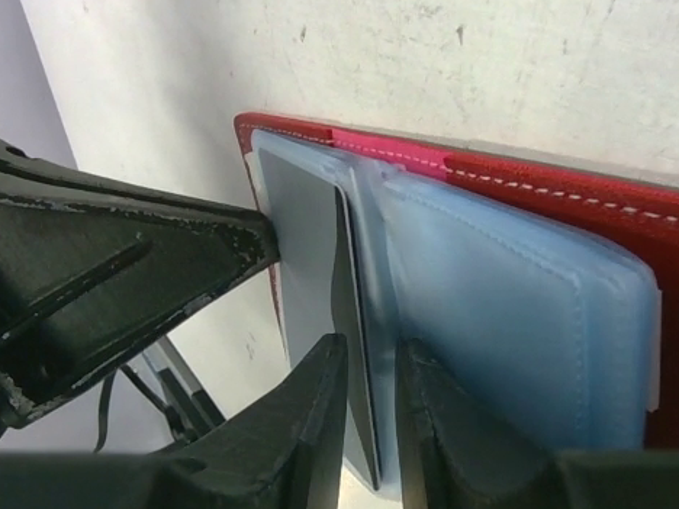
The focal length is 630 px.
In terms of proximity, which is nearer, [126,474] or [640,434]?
[126,474]

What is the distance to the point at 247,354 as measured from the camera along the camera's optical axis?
303 mm

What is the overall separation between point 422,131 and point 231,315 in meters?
0.198

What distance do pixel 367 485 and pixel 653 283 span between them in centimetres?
11.7

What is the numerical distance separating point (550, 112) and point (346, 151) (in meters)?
0.061

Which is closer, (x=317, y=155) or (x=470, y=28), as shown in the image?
(x=470, y=28)

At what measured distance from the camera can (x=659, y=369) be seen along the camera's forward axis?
0.287ft

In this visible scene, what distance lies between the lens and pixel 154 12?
0.236 meters

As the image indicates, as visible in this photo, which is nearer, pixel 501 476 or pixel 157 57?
pixel 501 476

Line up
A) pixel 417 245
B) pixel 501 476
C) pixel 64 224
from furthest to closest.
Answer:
pixel 64 224, pixel 417 245, pixel 501 476

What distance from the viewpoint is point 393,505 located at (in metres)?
0.203

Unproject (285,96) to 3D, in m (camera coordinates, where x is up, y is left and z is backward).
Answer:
(0.041, 0.014, -0.167)

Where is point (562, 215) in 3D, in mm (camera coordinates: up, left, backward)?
(6, -34, -95)

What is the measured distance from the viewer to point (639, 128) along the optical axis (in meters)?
0.080

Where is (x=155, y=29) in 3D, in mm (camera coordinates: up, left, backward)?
(84, 68, -242)

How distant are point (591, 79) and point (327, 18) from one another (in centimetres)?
6.9

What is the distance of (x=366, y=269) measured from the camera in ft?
0.464

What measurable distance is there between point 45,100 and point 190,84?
1.389ft

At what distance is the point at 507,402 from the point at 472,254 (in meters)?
0.028

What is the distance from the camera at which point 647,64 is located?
76 millimetres

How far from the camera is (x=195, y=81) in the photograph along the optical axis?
224 mm

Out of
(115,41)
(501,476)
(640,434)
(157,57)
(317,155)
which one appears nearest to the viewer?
(501,476)

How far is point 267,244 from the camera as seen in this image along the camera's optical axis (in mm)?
188
